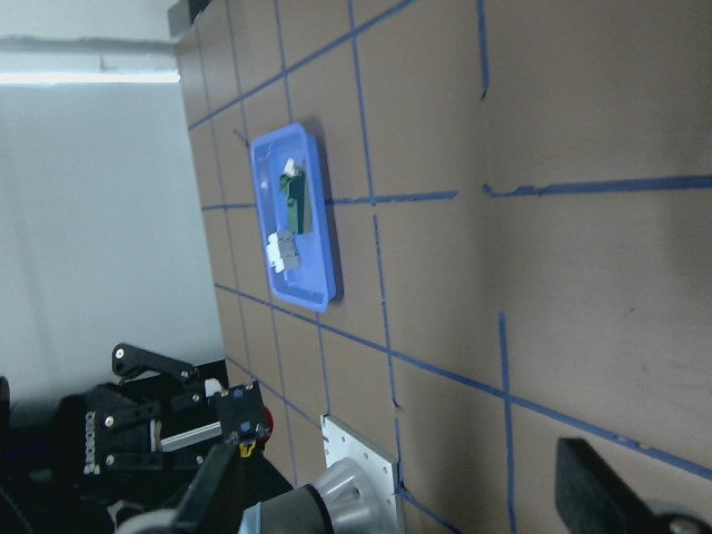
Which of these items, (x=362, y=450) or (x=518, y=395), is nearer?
(x=518, y=395)

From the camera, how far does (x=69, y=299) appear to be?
83.52 inches

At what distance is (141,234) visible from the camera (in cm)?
222.4

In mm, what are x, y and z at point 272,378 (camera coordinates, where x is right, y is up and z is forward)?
(-230, -293, 1311)

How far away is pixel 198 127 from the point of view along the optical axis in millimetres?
1450

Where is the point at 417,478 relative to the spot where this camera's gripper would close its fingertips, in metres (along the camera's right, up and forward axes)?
(0.075, -0.276, 0.642)

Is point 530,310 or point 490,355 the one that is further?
point 490,355

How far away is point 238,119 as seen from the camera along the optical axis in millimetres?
1180

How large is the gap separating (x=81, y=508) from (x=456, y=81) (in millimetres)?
528

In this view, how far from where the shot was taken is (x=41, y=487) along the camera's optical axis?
0.316m

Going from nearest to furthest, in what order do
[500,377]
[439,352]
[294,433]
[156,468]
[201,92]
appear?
[156,468] < [500,377] < [439,352] < [294,433] < [201,92]

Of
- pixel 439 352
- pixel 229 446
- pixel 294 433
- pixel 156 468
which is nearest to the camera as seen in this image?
pixel 229 446

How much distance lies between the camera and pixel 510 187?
544mm

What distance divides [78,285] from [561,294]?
2.125m

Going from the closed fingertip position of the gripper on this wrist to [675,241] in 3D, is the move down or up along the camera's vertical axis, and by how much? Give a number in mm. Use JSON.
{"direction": "up", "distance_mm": 77}

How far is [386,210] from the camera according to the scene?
74.4 cm

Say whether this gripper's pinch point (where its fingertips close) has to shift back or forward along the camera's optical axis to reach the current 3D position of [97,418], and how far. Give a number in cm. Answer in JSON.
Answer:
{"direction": "forward", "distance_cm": 18.1}

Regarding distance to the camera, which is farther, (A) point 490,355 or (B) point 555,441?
(A) point 490,355

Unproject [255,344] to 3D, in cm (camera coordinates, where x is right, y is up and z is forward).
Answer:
(-28.7, -21.6, 137.8)

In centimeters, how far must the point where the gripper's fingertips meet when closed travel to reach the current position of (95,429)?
26.3

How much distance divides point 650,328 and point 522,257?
0.145m

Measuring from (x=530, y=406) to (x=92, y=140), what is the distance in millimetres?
2069

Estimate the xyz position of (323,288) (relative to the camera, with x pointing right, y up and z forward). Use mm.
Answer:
(-73, -47, 963)

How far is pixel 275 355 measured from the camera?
125.4 cm

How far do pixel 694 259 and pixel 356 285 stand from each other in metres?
0.530

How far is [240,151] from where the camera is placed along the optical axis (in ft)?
3.946

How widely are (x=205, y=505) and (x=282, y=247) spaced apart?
0.924m
